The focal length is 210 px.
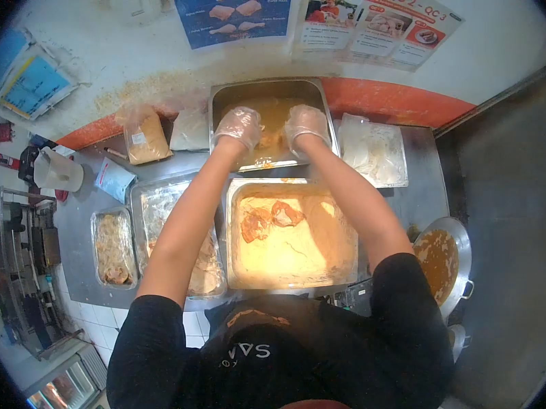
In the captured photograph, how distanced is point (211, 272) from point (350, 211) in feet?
1.491

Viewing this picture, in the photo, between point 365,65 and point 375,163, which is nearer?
point 365,65

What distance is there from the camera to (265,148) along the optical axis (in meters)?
0.561

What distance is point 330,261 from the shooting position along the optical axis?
0.589 m

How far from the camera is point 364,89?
0.604 metres

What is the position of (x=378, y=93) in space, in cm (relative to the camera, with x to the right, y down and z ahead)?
(38.5, -41.1, 62.8)

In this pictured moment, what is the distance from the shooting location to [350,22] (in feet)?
0.993

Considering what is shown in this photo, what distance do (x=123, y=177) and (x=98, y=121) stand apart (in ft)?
0.762

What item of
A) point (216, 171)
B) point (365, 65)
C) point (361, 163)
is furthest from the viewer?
point (361, 163)

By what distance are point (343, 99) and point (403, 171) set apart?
0.388m

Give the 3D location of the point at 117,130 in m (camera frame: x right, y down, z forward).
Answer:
(-0.581, -0.267, 0.587)

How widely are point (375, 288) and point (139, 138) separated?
71.8 cm

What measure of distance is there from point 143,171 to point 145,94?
270 millimetres

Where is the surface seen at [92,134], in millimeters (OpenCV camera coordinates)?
(-687, -256, 542)

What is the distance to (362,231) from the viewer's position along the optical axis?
34.4 cm

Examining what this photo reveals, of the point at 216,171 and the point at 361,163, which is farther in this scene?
the point at 361,163

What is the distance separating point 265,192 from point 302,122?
0.748 feet

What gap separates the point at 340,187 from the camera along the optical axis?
1.239 feet

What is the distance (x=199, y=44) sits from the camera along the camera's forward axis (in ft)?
1.087

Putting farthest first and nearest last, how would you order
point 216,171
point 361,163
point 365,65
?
point 361,163, point 365,65, point 216,171

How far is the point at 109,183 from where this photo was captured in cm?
55.3

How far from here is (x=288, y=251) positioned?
0.602m
